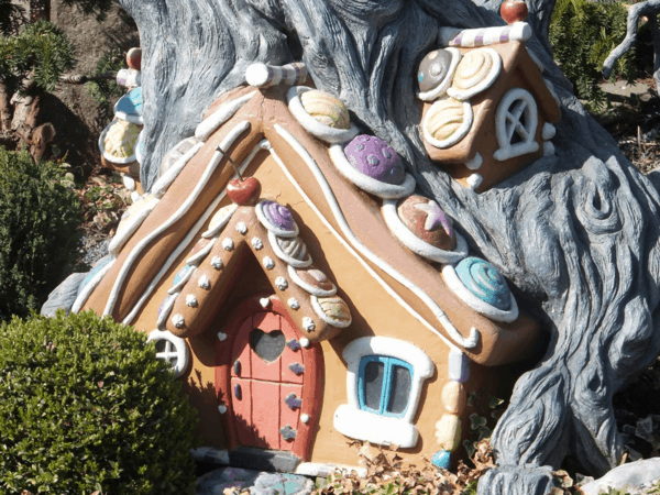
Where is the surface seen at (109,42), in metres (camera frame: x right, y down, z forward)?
(-3.00, -2.80, 12.88)

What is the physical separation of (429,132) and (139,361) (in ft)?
7.27

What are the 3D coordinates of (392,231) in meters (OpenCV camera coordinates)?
(0.36, -0.09, 5.44)

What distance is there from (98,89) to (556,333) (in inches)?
273

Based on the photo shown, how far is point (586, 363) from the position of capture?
18.6 ft

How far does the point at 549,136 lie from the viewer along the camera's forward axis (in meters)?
6.19

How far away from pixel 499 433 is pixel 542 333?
28.7 inches

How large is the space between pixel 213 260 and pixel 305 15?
5.30ft

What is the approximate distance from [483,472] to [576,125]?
265cm

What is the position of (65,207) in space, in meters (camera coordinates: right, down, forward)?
(-2.23, -0.34, 7.98)

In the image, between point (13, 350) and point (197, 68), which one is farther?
point (197, 68)

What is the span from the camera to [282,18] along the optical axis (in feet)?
19.6

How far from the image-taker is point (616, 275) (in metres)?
5.82

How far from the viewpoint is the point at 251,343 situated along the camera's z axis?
5816mm

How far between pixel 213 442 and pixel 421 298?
1.73 meters

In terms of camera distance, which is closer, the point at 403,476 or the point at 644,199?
the point at 403,476

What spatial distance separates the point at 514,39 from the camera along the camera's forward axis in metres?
5.67

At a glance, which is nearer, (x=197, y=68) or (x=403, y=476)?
(x=403, y=476)

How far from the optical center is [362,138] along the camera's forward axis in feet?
18.4

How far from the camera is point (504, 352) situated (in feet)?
17.7

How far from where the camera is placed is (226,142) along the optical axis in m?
5.57
